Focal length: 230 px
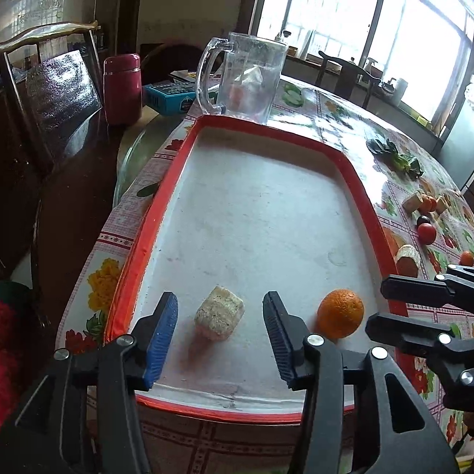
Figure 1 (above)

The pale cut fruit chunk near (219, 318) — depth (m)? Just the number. 0.117
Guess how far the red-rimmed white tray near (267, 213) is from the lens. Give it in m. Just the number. 0.206
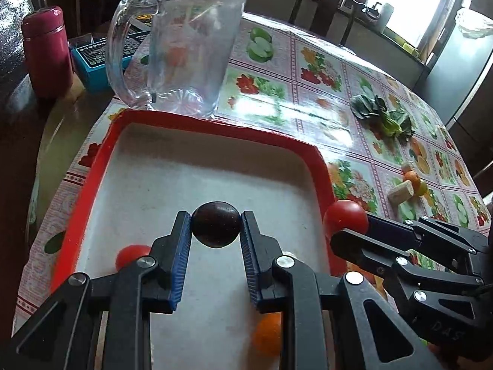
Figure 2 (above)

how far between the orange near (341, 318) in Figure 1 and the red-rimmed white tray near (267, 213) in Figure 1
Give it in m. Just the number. 0.117
